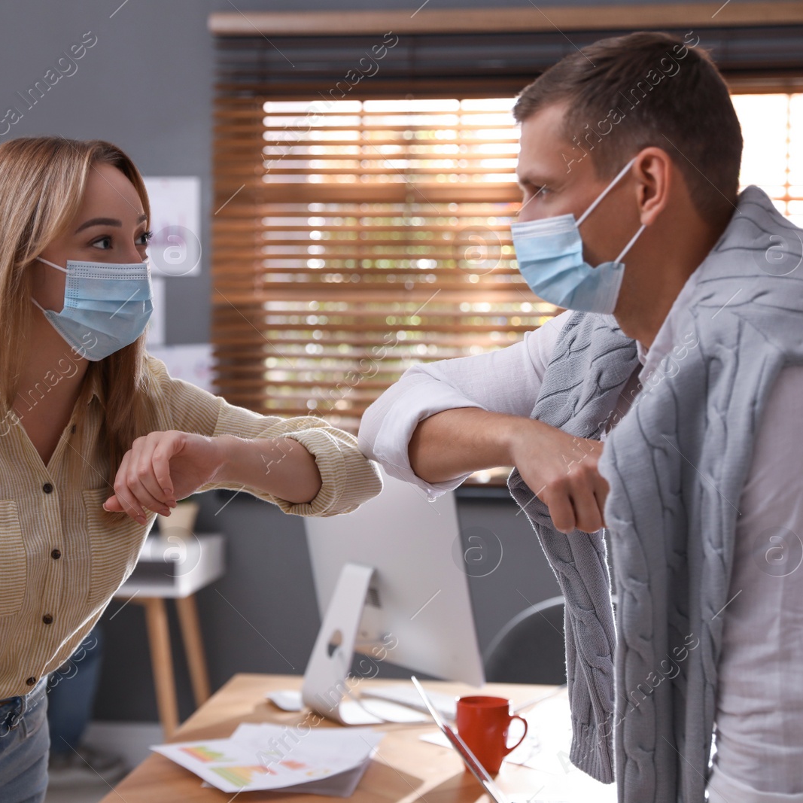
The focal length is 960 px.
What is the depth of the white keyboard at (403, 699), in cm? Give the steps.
Endpoints: (363, 689), (455, 716)
Real size ≈ 18.3 cm
Size in the image = √((455 - 363)² + (716 - 689)²) = 96 px
Depth = focal length · real size / size in the image = 960 · 18.3 / 96 = 183.0 cm
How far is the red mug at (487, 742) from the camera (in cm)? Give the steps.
Endpoints: (460, 697), (509, 753)
Real size ≈ 11.0 cm
Size in the image = √((509 - 460)² + (753 - 697)²) = 74 px
Depth = focal length · real size / size in the image = 960 · 11.0 / 74 = 142.7 cm
